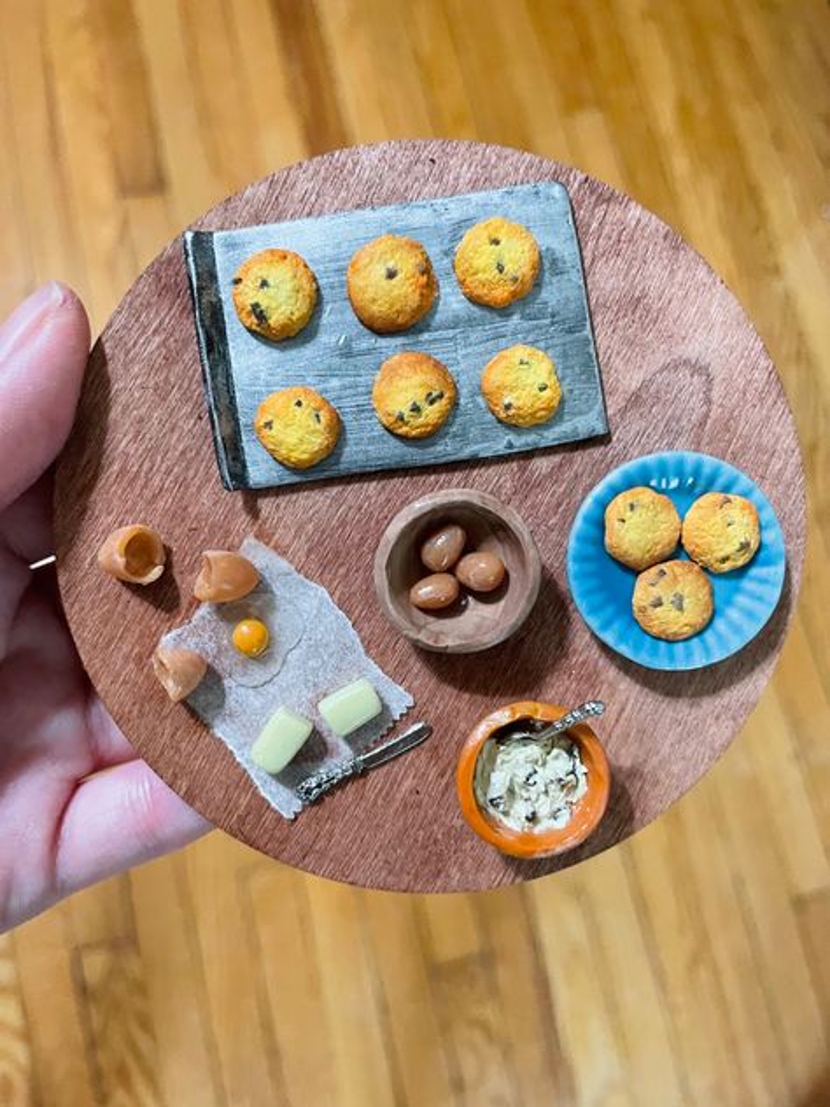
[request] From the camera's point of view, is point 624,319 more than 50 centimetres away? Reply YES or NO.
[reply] NO.
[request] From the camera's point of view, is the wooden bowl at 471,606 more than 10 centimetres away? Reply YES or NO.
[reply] YES.
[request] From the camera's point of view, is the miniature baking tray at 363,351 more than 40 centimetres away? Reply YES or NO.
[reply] NO.
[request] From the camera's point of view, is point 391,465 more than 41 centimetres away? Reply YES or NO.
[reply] NO.
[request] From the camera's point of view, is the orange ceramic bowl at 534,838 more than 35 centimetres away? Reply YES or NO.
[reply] NO.
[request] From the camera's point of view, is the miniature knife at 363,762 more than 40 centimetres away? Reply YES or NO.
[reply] NO.
